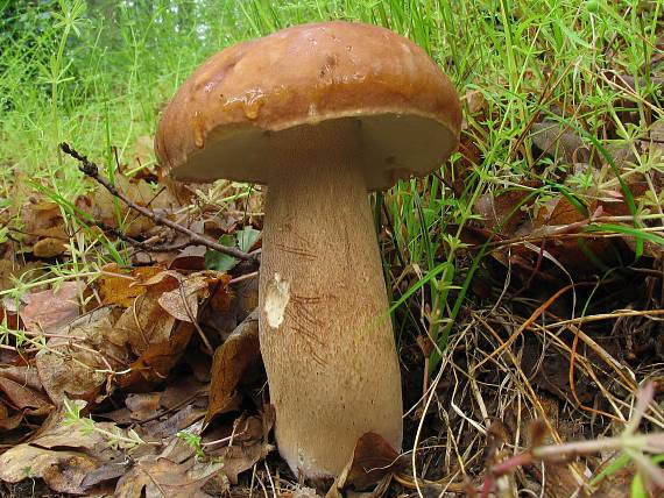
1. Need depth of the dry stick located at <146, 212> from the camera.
16.2 inches
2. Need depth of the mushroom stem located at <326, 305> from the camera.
13.1 inches
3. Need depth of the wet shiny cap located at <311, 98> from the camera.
11.1 inches
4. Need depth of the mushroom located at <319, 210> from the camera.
13.3 inches
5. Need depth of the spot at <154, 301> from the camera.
15.5 inches
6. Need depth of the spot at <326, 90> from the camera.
11.1 inches
